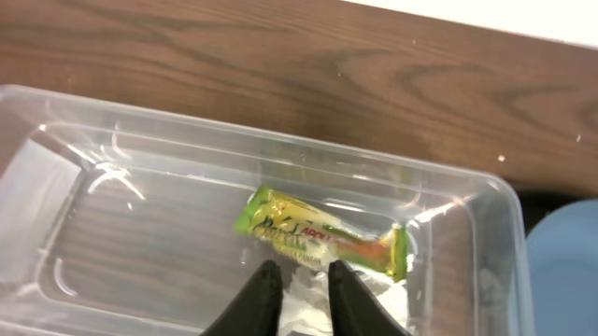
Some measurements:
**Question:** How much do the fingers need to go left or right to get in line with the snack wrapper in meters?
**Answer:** 0.008 m to the right

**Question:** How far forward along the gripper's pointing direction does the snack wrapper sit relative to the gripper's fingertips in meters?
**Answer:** roughly 0.118 m

